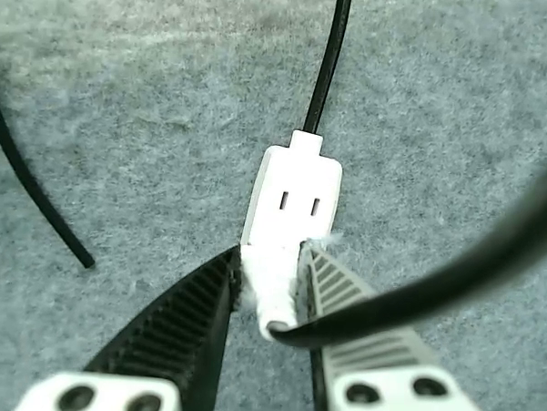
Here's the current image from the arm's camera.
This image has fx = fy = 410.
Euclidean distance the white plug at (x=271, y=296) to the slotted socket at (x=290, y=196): 4.2 centimeters.
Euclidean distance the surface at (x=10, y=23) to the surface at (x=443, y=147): 17.1 centimeters.
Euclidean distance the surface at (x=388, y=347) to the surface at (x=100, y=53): 13.3 centimeters.
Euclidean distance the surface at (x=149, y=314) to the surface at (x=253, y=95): 9.4 centimeters.
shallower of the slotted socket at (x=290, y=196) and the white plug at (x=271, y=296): The white plug.
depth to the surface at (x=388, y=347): 8.6 centimeters.
